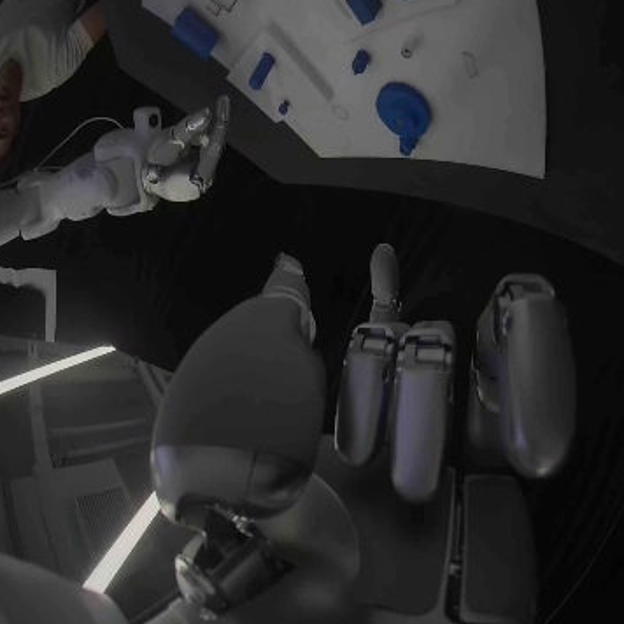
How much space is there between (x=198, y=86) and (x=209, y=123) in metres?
0.290

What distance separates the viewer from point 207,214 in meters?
0.990

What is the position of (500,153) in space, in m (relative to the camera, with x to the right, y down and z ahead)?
(0.189, -0.129, 0.176)

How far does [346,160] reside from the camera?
1.323 ft

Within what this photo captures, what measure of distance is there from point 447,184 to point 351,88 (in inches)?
6.72

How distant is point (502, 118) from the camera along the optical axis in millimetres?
142

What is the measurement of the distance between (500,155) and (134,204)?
468 mm

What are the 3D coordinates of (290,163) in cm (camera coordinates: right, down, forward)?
(-5.8, -29.4, 55.6)

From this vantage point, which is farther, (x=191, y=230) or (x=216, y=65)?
(x=191, y=230)

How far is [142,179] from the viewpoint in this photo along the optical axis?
26.1 cm

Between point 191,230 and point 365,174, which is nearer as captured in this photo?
point 365,174

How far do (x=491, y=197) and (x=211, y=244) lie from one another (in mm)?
1021

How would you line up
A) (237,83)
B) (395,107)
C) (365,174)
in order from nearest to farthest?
(395,107)
(237,83)
(365,174)

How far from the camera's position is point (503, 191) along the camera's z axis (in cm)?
22.2

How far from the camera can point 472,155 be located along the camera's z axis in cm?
20.6

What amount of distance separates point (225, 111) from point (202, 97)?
11.88 inches

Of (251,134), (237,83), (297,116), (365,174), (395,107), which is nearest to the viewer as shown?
(395,107)

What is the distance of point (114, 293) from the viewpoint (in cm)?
95.6

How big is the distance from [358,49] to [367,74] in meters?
0.026

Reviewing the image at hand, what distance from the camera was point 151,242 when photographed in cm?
95.9

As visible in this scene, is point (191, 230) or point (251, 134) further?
point (191, 230)

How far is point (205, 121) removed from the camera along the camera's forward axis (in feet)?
0.723

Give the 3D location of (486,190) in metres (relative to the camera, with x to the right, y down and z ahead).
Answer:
(0.221, -0.125, 0.242)
